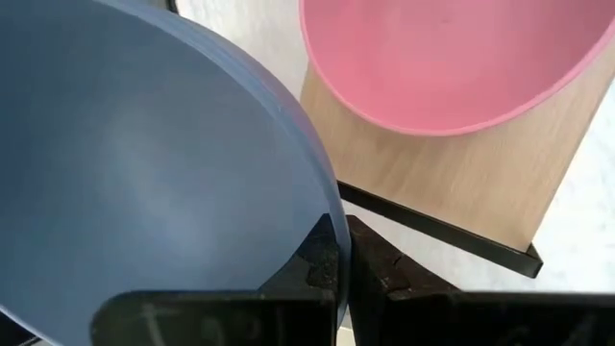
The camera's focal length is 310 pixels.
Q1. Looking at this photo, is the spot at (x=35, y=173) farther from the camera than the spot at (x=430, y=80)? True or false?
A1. False

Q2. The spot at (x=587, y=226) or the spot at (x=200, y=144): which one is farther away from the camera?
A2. spot at (x=587, y=226)

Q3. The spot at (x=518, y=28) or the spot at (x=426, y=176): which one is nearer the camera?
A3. spot at (x=518, y=28)

